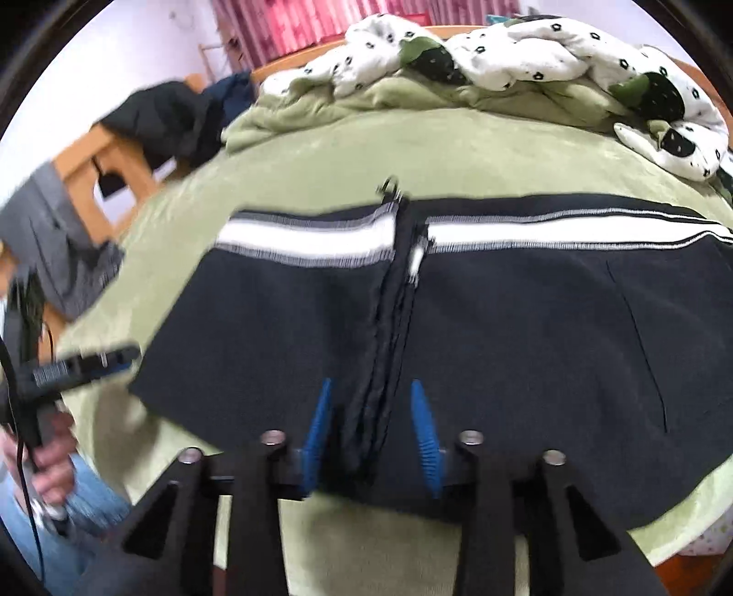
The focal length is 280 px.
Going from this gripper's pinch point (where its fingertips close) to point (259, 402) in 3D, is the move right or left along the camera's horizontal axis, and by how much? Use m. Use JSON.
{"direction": "left", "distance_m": 0.072}

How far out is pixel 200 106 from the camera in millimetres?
666

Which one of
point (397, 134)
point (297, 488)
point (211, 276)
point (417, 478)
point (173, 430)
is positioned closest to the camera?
point (297, 488)

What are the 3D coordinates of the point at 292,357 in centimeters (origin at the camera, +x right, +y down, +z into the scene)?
(-5.2, 2.9, 17.6)

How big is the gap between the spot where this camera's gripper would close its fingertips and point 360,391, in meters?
0.025

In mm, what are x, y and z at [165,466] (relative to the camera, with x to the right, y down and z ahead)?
(-181, 135, 170)

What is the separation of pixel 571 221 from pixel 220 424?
1.095 ft

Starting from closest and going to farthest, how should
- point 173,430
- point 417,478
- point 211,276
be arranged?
point 417,478, point 173,430, point 211,276

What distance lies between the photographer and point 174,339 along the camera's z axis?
0.677 feet

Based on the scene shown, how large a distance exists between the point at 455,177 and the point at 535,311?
0.237m

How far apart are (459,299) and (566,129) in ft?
1.885

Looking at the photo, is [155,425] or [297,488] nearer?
[297,488]

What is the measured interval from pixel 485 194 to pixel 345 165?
24.0 cm

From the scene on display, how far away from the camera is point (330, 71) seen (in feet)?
1.788

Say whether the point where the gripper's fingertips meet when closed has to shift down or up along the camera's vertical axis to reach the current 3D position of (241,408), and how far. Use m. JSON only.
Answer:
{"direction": "down", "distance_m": 0.026}

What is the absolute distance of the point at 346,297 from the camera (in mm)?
198

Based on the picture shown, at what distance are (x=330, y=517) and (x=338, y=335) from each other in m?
0.117

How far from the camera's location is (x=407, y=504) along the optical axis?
12.5 cm

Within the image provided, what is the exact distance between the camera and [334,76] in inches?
21.88

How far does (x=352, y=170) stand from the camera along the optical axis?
398mm

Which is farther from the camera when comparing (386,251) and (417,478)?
(386,251)

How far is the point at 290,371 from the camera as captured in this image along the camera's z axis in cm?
17.0

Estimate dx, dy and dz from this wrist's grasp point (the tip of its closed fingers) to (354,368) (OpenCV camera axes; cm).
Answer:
(-1.1, -0.4, 3.3)

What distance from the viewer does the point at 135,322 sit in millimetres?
306

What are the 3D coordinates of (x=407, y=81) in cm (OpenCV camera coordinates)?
(9.2, -58.8, 53.9)

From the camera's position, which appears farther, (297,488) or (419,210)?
(419,210)

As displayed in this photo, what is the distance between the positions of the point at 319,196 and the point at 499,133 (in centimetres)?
35.6
